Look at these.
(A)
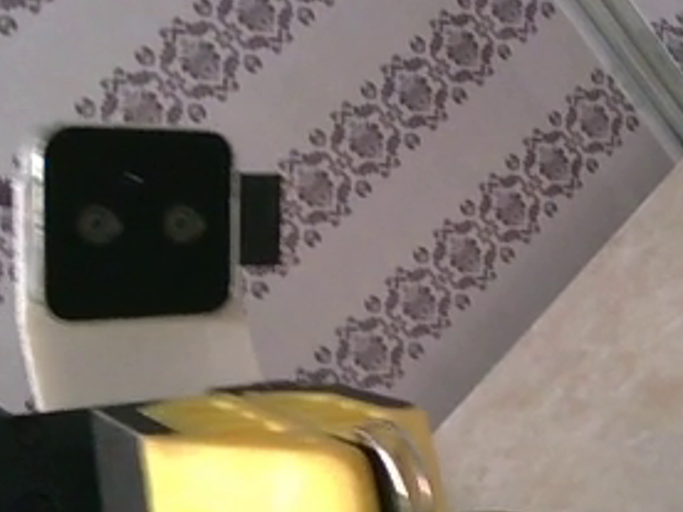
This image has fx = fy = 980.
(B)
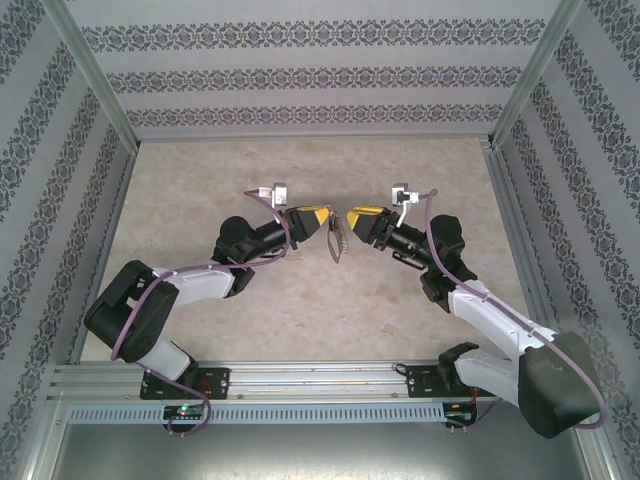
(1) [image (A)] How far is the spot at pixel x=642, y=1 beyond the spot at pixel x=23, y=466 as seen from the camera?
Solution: About 649 mm
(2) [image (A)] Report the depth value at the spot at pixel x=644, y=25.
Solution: About 858 mm
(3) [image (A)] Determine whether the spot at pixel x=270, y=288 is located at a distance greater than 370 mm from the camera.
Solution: Yes
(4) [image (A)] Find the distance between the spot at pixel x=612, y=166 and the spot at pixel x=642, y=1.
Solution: About 151 mm
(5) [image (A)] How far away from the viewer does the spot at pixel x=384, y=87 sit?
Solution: About 825 mm
